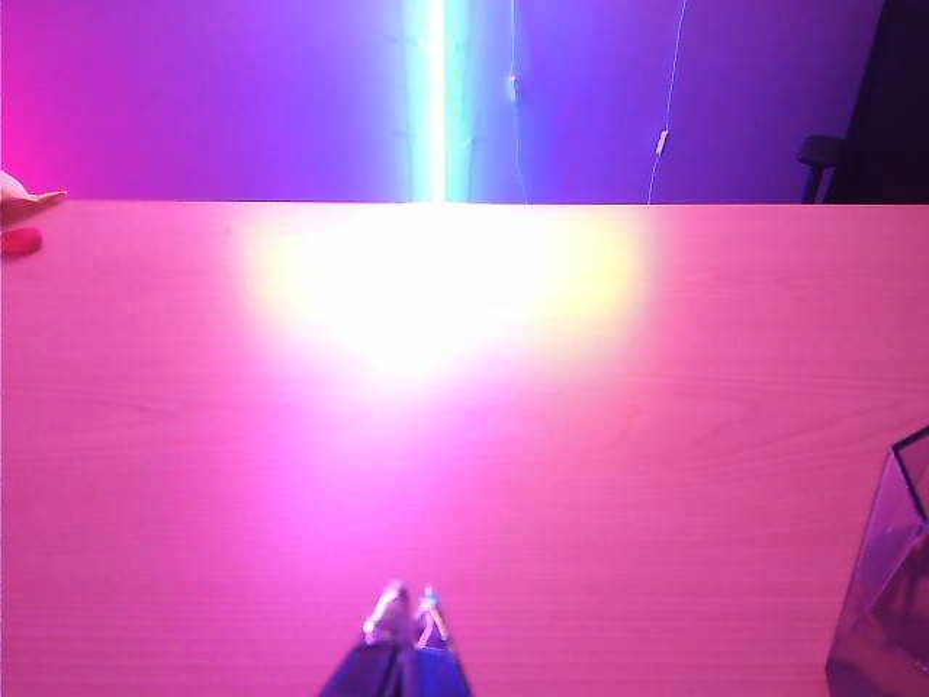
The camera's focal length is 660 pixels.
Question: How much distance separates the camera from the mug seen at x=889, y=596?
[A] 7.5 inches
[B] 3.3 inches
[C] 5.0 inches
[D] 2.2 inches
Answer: [A] 7.5 inches

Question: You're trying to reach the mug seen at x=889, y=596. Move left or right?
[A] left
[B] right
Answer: [B] right

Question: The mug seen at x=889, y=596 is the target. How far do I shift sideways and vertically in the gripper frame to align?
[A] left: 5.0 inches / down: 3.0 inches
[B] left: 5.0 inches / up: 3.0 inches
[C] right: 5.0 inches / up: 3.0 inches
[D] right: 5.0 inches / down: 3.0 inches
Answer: [D] right: 5.0 inches / down: 3.0 inches

